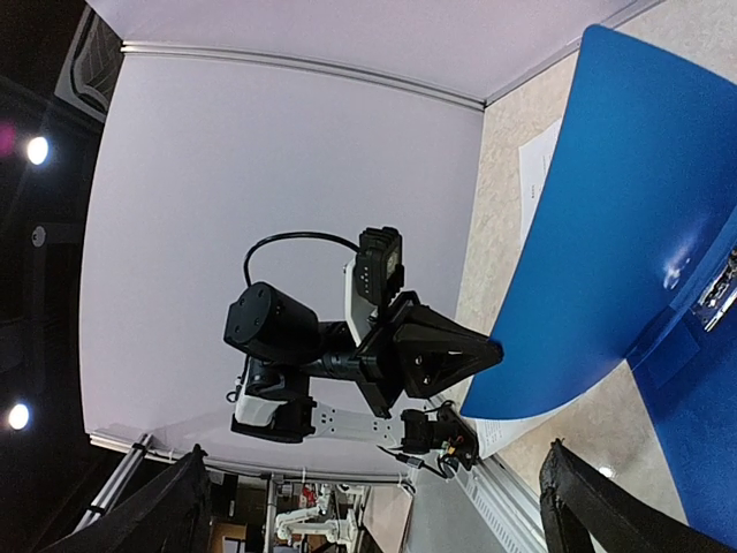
Let me know the depth of the folder at [622, 230]. Reply in plain English.

Close to 19.7 cm.

Is point [632, 191] nearer the camera than point [50, 402], or is it the reverse? Reply in plain English.

Looks like point [632, 191].

Estimate, in the real 3D scene, the distance from point [61, 357] to point [264, 375]. Reply in plain English.

Looks like 291.5 cm.

